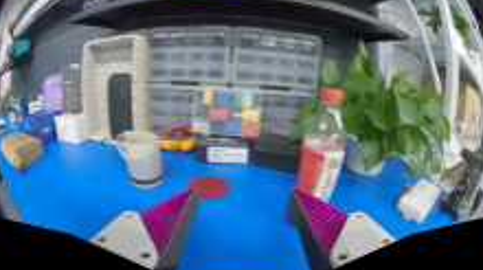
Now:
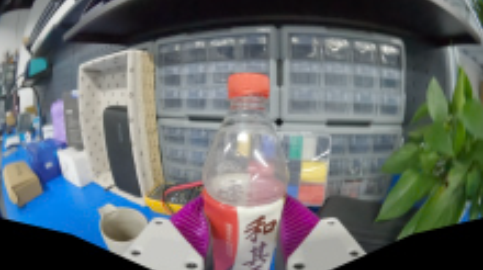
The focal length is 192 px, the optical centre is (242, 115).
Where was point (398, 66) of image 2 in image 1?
[313, 53]
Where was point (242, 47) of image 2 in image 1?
[209, 38]
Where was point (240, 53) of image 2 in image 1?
[207, 42]
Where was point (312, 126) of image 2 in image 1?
[251, 88]
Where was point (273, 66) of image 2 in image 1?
[228, 51]
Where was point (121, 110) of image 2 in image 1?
[125, 76]
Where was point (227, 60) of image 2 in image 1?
[198, 45]
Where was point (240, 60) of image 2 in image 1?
[207, 46]
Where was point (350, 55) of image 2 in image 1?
[278, 46]
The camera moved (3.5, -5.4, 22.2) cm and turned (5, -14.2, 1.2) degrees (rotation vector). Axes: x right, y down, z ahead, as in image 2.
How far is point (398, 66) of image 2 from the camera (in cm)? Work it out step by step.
In image 1: (313, 53)
Lens distortion: too large to triangulate
Estimated depth ≈ 28.8 cm
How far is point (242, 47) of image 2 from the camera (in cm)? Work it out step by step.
In image 1: (209, 38)
Lens distortion: too large to triangulate
Estimated depth ≈ 36.2 cm
